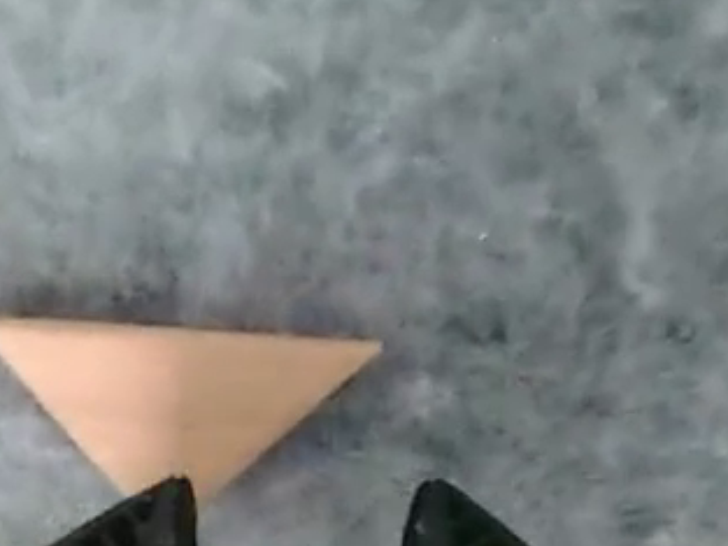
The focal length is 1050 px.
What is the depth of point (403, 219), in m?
0.130
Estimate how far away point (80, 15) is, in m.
0.124
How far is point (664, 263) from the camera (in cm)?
13.2
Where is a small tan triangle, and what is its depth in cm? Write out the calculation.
Pixel: (180, 391)
Edges: (167, 477), (177, 328)
Size in pixels = √((177 - 167)² + (477 - 328)²) = 149 px
Physical size ≈ 1.8 cm
Distance = focal length · physical size / size in pixels = 1050 · 1.8 / 149 = 12.7 cm
